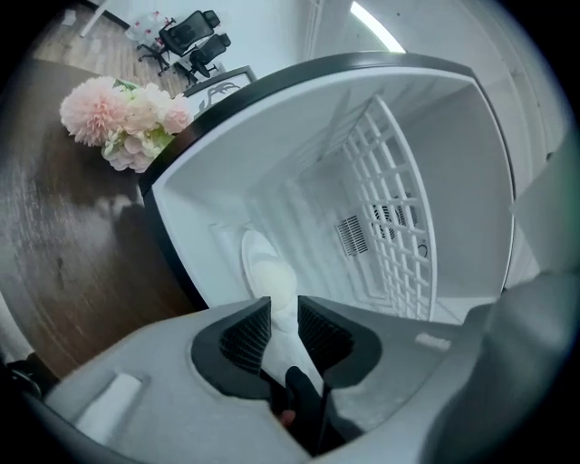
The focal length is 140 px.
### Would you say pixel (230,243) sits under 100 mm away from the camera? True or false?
false

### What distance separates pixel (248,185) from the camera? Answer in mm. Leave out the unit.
207

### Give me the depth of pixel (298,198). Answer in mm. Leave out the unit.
281

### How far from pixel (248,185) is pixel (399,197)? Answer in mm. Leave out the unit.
205

